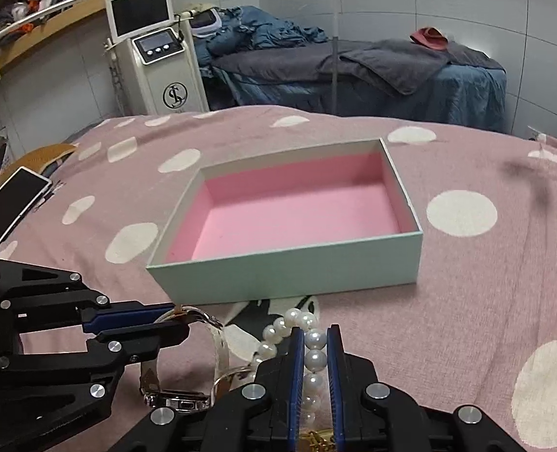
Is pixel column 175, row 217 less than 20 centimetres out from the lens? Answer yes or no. No
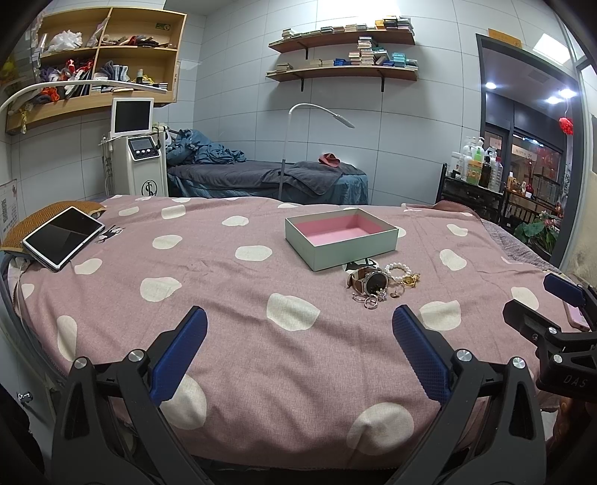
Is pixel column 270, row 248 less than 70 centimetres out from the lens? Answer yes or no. Yes
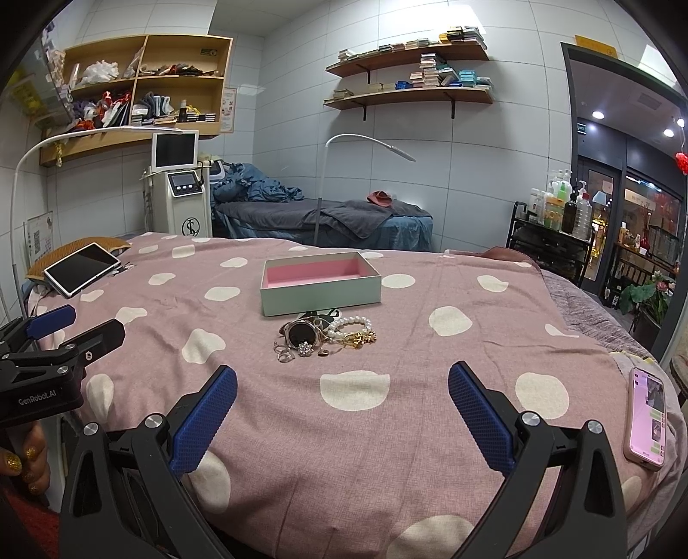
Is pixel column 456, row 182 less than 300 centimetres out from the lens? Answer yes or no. Yes
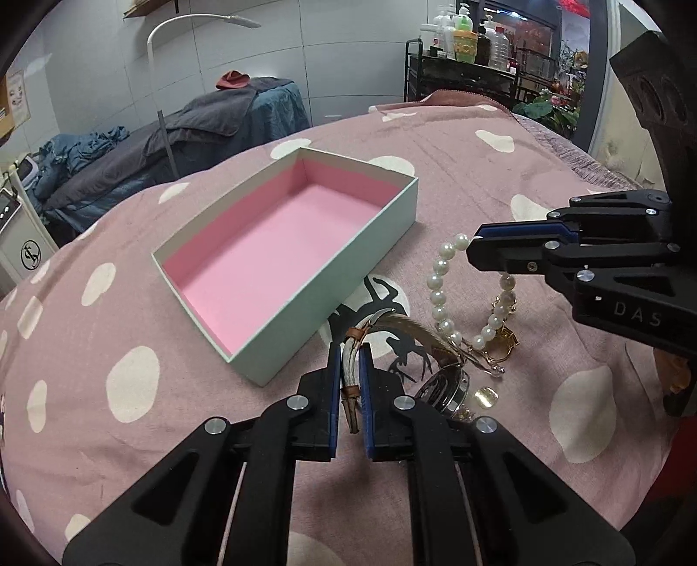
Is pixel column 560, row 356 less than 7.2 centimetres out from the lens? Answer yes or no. No
